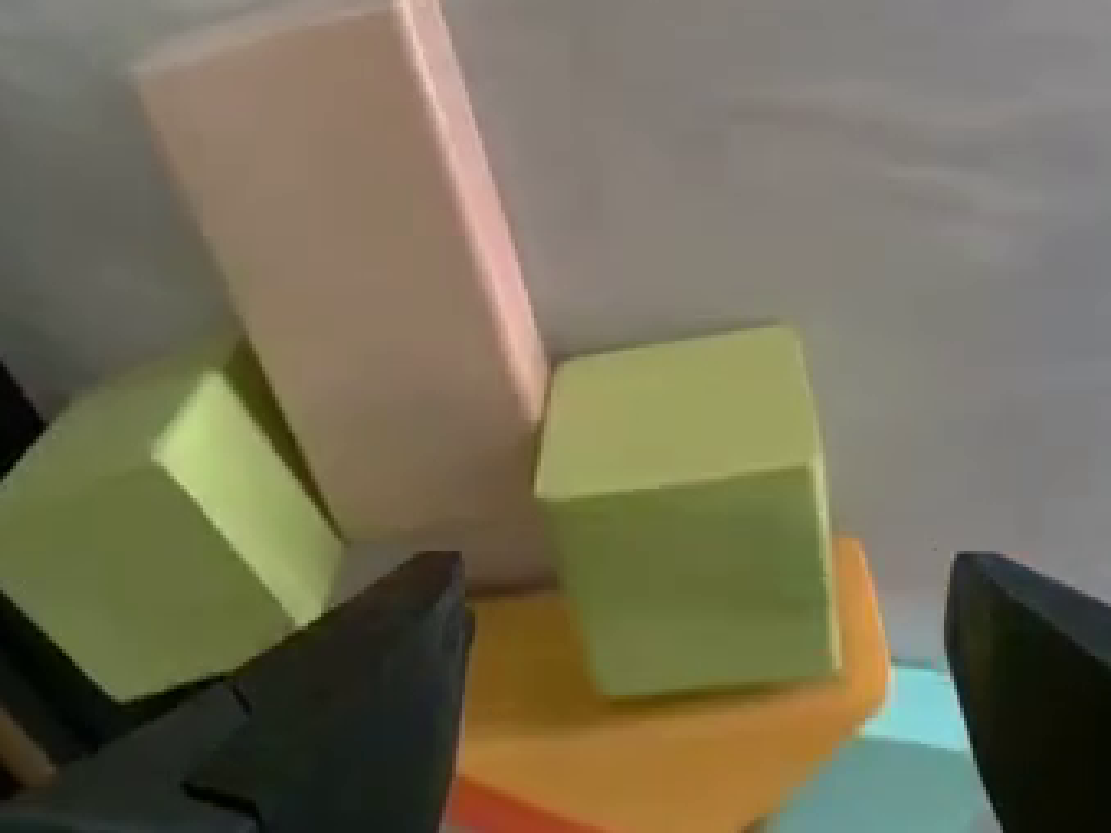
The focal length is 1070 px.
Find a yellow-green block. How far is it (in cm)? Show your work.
Location: (152, 536)
Opposite edges: (15, 600), (290, 468)
Size in the image = sqrt((290 - 15)^2 + (600 - 468)^2) = 305 px
Real size: about 3.5 cm
Depth = focal length * real size / size in the image = 1070 * 3.5 / 305 = 12.3 cm
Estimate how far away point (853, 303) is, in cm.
13.2
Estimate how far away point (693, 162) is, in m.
0.123
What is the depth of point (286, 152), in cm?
11.0
